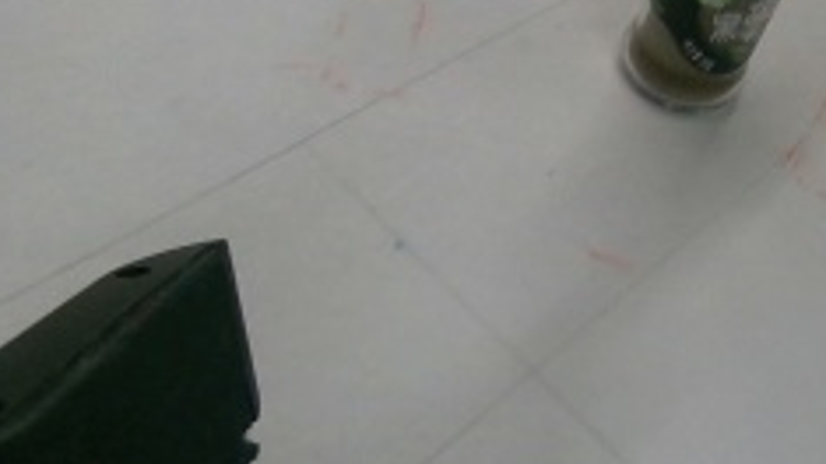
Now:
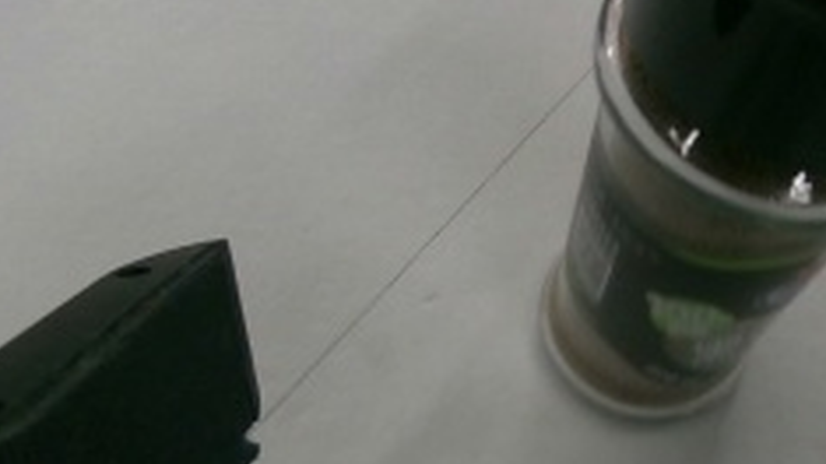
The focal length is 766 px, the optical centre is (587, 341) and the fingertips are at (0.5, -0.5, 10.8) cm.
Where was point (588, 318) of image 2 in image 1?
[657, 8]
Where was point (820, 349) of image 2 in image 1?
[787, 107]
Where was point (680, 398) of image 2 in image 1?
[701, 93]
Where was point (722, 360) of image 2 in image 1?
[727, 41]
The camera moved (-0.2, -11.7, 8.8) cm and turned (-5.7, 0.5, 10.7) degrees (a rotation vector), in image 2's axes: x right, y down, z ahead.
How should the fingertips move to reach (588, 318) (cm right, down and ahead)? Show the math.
Same point in image 1: (657, 8)
Lens distortion: small
Without the rotation = (657, 8) rotated by (5.7, -0.5, -10.7) degrees = (580, -94)
Parallax in y = -94 - 318 = -412 px
Pixels from centre = -94 - 341 = -435 px
Depth = (focal length * move down - pixels from centre * move ahead) / parallax = (766 * (-11.7) - (-435) * 8.8) / (-412) = (-8962.2 - (-3828)) / (-412) = -5134.2 / (-412) = 12.5 cm
Right of the camera = (x - centre x) * depth / focal length = (588 - 587) * 12.5 / 766 = 0.0 cm
Down from the camera = (y - centre y) * depth / focal length = (318 - 341) * 12.5 / 766 = -0.4 cm
From the fingertips = (right, down, depth) - fingertips = (0.0, -0.4, 12.5) - (0.5, -0.5, 10.8) = (-0.5, 0.1, 1.7) cm
Is that point where the fingertips would close? no
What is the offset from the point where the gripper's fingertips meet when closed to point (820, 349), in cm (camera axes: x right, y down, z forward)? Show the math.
Same point in image 1: (787, 107)
Lens distortion: small
Without the rotation = (787, 107) rotated by (5.7, -0.5, -10.7) degrees = (732, -13)
Parallax in y = -13 - 349 = -362 px
Pixels from centre = -13 - 341 = -354 px
Depth = (focal length * move down - pixels from centre * move ahead) / parallax = (766 * (-11.7) - (-354) * 8.8) / (-362) = (-8962.2 - (-3115.2)) / (-362) = -5847 / (-362) = 16.2 cm
Right of the camera = (x - centre x) * depth / focal length = (820 - 587) * 16.2 / 766 = 4.9 cm
Down from the camera = (y - centre y) * depth / focal length = (349 - 341) * 16.2 / 766 = 0.2 cm
From the fingertips = (right, down, depth) - fingertips = (4.9, 0.2, 16.2) - (0.5, -0.5, 10.8) = (4.4, 0.7, 5.4) cm
Is that point where the fingertips would close? no
